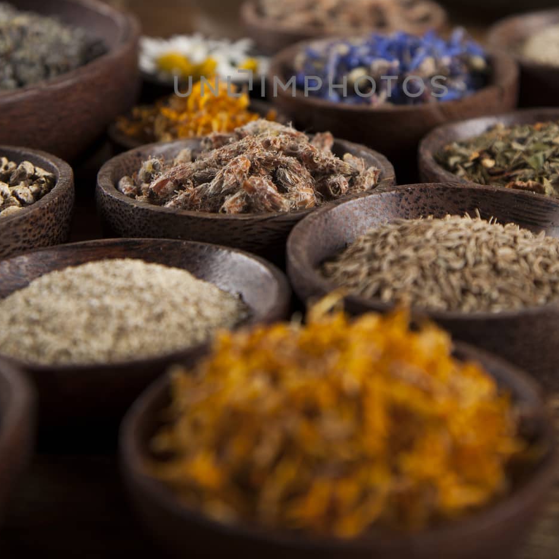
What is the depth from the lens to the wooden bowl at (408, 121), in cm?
50.6
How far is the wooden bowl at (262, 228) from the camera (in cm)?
42.9
